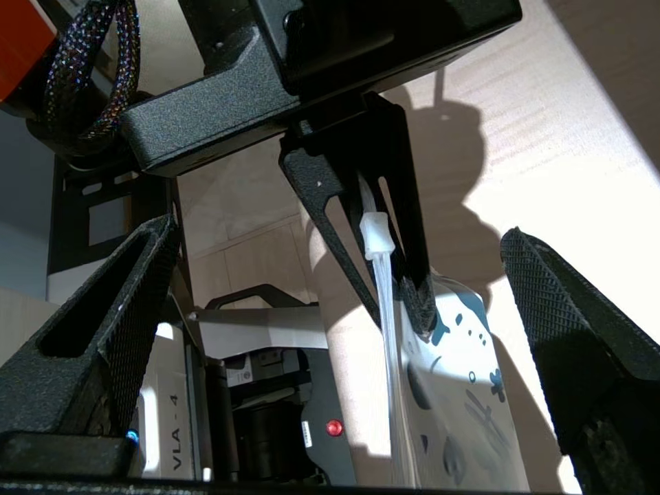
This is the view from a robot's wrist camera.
Estimate how far from the lens the point at column 251, row 268 is.
Options: 710.0 cm | 394.8 cm | 122.1 cm | 219.6 cm
Answer:
122.1 cm
I need to know which is nearer the camera, the point at column 298, row 280 or the point at column 500, row 155.
Options: the point at column 500, row 155 | the point at column 298, row 280
Answer:
the point at column 500, row 155
How far do you reckon the point at column 500, row 155 is from the point at column 298, row 280?
Options: 89.4 cm | 132.9 cm | 60.1 cm
Answer:
89.4 cm
Which is closest to the camera between the point at column 483, row 124 and the point at column 99, row 196?
Options: the point at column 99, row 196 | the point at column 483, row 124
Answer:
the point at column 483, row 124
Which one is closer to the lens, the point at column 152, row 246 or the point at column 501, row 128, in this image?
Options: the point at column 501, row 128 | the point at column 152, row 246
Answer:
the point at column 152, row 246
Compute the norm of the vector from the point at column 483, row 124 to the point at column 251, row 268.
Options: 42.9 cm | 98.3 cm | 65.0 cm | 148.6 cm
Answer:
98.3 cm
